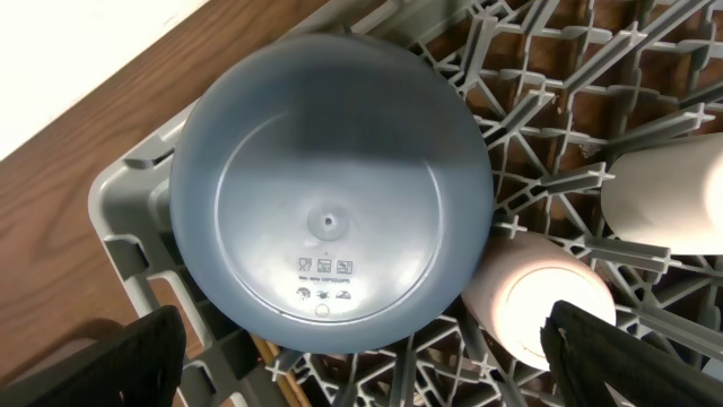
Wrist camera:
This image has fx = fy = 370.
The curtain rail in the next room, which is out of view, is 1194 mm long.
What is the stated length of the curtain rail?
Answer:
1194 mm
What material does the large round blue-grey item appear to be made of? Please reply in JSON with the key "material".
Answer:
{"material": "plastic"}
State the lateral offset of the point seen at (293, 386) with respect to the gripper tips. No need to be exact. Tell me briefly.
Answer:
Probably 5 cm left.
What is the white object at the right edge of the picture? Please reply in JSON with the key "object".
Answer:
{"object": "cup"}
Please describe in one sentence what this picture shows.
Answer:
An upside-down blue-grey bowl and two pale cups rest in a grey dish rack on a brown wood-grain surface, with dark gripper fingers visible at the lower edges.
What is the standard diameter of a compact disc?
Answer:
120 mm
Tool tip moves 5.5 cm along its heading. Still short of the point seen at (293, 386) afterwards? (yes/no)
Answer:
Yes.
